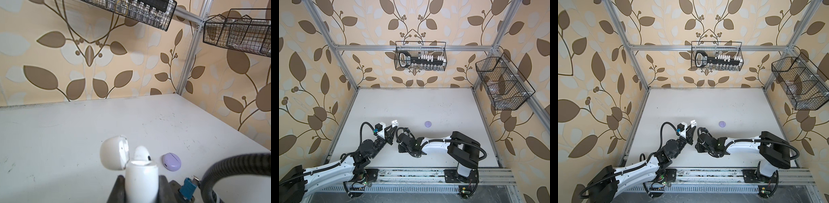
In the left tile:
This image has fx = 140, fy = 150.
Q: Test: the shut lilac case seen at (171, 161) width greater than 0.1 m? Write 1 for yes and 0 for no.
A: 0
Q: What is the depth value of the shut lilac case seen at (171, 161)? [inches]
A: Maybe 14.2 in.
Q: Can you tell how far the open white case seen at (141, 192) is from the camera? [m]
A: Roughly 0.073 m.
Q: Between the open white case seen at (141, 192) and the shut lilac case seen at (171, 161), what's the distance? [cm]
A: Close to 31.2 cm.
